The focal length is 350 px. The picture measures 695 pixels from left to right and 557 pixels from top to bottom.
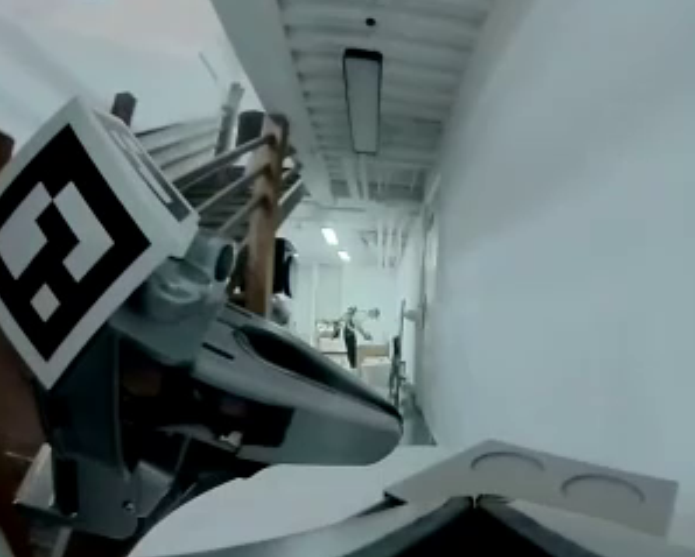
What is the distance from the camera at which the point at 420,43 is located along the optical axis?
2.460 meters

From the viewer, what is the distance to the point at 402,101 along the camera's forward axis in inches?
127.95

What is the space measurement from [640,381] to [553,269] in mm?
435

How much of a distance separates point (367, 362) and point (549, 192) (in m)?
3.911

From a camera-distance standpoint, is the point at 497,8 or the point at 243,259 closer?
the point at 497,8

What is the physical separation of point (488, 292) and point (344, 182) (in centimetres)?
387.1

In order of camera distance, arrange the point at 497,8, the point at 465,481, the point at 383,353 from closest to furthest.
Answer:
1. the point at 465,481
2. the point at 497,8
3. the point at 383,353

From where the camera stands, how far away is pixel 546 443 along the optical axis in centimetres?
70.3

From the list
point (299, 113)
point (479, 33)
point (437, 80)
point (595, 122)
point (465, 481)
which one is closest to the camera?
point (465, 481)

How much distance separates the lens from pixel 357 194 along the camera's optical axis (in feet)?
15.754

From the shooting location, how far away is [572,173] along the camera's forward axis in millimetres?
725

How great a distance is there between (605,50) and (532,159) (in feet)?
1.485

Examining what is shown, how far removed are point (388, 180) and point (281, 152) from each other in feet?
6.042

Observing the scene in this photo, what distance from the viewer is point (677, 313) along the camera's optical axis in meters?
0.346

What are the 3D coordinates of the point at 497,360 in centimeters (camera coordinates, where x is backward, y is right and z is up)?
(-115.1, 52.4, -29.5)

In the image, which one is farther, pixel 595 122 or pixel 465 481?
pixel 595 122

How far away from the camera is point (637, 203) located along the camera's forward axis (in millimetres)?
462

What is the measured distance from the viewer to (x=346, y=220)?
4819mm

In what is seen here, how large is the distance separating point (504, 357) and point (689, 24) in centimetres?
104.5

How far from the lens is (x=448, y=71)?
8.844ft

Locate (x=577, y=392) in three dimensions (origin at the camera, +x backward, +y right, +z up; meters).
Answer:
(-0.606, 0.472, -0.246)

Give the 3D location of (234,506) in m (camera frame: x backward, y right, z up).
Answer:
(-0.389, -0.151, -0.261)

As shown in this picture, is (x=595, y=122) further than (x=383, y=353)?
No
